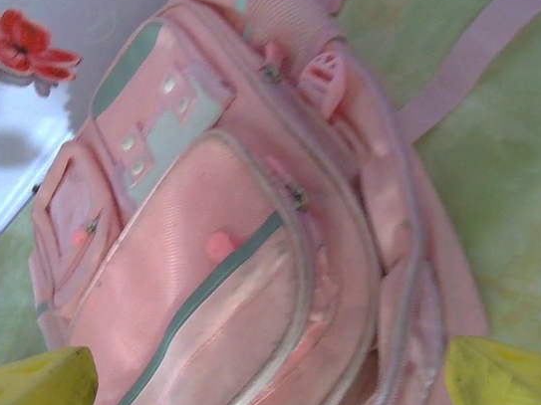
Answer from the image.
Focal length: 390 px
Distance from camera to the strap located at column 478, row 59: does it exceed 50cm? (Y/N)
N.
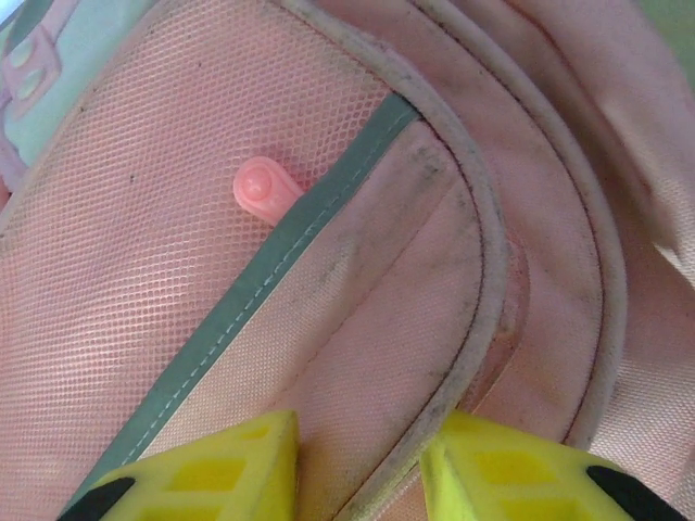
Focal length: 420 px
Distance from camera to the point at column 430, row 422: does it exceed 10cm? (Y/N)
N.
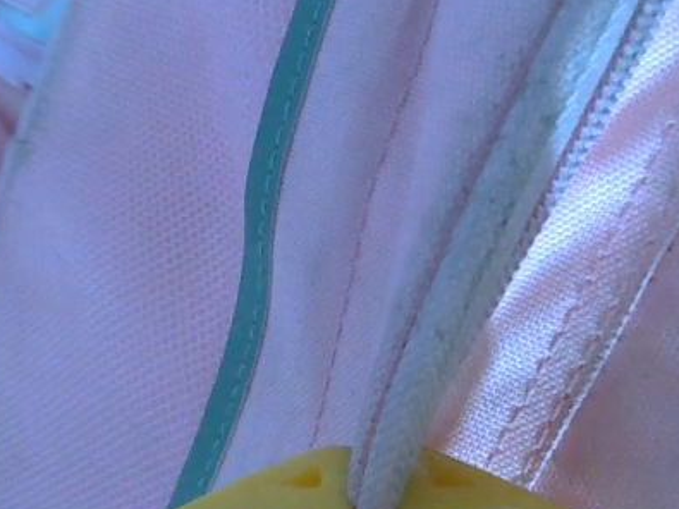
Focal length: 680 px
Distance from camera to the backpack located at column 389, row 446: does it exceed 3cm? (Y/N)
Y.
